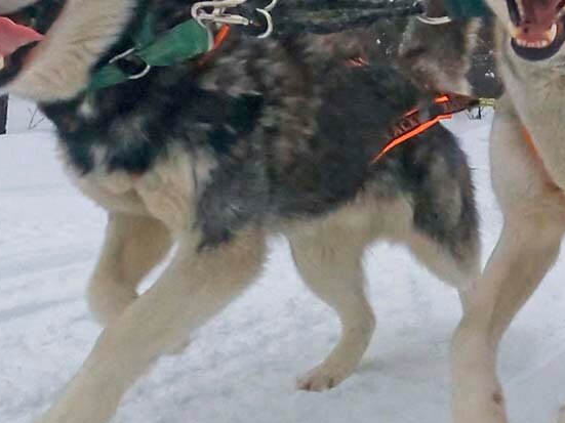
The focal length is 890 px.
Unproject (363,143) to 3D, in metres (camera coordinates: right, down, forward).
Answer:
(0.26, -0.22, 2.83)

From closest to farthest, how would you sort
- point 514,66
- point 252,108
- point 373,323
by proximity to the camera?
point 514,66 → point 252,108 → point 373,323

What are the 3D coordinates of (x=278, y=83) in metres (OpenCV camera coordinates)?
(-0.01, -0.38, 2.66)

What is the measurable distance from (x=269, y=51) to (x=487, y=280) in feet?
3.33

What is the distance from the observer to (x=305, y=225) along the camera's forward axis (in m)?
2.70

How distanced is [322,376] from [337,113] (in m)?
0.82

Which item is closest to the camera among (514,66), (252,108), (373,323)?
(514,66)

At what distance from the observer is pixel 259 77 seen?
2626mm

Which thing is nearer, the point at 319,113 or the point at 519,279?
the point at 519,279

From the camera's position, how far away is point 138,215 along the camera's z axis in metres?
2.72

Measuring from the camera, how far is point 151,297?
7.39 feet

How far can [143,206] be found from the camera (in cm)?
253

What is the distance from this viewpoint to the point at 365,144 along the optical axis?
9.29ft

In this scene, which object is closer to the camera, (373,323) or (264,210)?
(264,210)

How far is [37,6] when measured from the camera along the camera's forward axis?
232 cm

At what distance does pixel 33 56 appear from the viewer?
2.30 meters

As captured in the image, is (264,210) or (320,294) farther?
(320,294)

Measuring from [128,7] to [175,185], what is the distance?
0.51m

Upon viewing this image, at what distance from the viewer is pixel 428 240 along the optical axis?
303cm

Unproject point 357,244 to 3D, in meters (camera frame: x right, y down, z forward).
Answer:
(0.26, 0.11, 3.10)

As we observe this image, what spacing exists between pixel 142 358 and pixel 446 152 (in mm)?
1388

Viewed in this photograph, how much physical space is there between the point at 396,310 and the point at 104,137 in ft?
5.72

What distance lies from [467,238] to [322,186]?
676 millimetres
